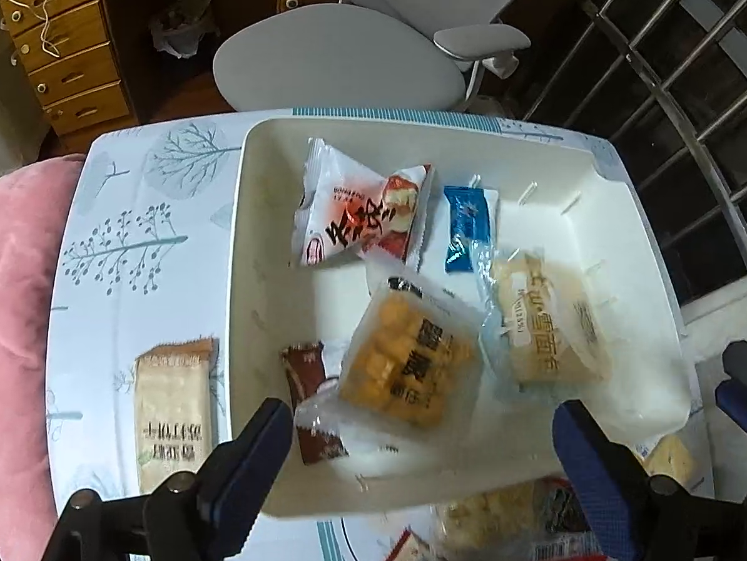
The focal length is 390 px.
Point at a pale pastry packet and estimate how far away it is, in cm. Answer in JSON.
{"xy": [545, 330], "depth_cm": 27.4}
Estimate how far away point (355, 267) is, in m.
0.30
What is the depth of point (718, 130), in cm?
42.8
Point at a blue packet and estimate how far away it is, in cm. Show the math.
Pixel: (467, 228)
Opposite edges: (449, 229), (492, 229)
Apparent size = 492 − 449 = 43 px
Physical size ≈ 3.8 cm
Depth = focal length × physical size ÷ apparent size = 390 × 3.8 ÷ 43 = 34.5 cm
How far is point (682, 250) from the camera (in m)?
0.55
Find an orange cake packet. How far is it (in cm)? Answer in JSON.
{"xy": [408, 367], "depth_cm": 23.4}
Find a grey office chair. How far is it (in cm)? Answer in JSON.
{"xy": [345, 54], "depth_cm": 65.9}
